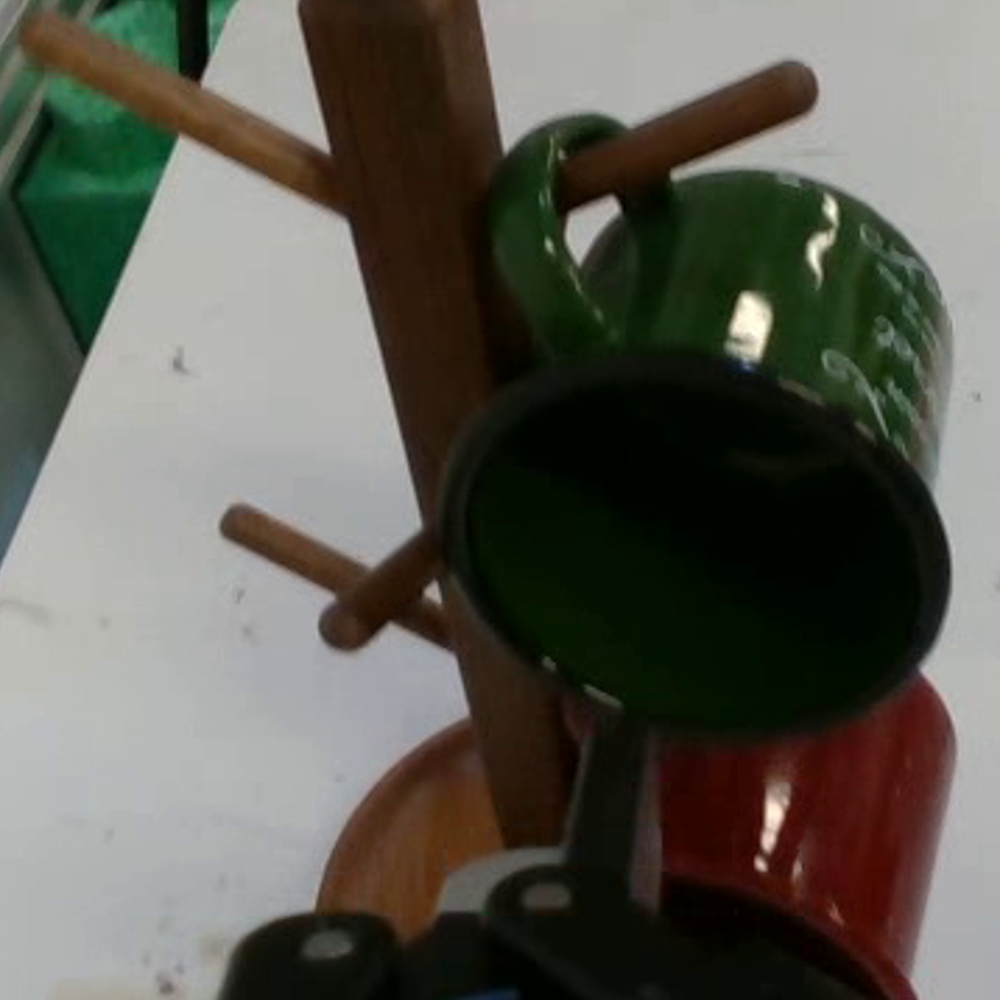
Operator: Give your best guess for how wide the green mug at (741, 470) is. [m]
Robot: 0.073
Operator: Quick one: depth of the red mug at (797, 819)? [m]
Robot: 0.373
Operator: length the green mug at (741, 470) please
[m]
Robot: 0.105
